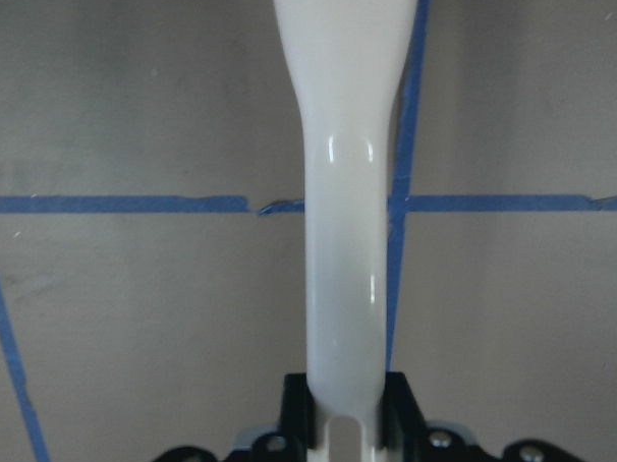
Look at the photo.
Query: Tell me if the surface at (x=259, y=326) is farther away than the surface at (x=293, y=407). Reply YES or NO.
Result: YES
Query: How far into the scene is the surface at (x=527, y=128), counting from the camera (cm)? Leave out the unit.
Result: 24.5
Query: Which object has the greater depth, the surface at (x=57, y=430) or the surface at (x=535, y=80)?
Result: surface at (x=57, y=430)
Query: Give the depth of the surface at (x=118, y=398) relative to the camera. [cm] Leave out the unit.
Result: 31.7
